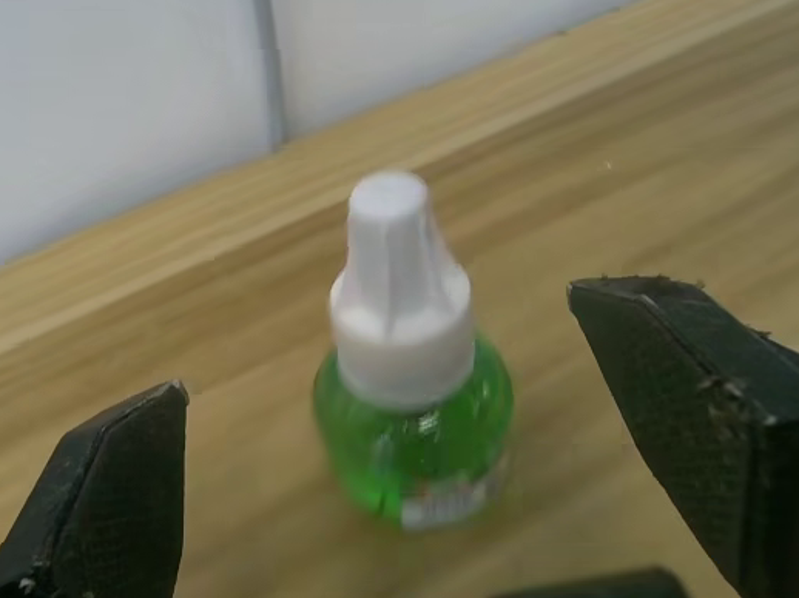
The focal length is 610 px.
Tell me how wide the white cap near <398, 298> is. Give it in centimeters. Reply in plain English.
The estimated width of the white cap near <398, 298> is 2.3 cm.
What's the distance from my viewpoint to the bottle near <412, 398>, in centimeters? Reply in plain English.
The range from the camera to the bottle near <412, 398> is 10.7 cm.
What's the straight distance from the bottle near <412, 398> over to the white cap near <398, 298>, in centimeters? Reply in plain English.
In the real scene, the bottle near <412, 398> and the white cap near <398, 298> are separated by 2.1 cm, point to point.
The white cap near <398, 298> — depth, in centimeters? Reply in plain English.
The z-distance from the camera to the white cap near <398, 298> is 9.6 cm.
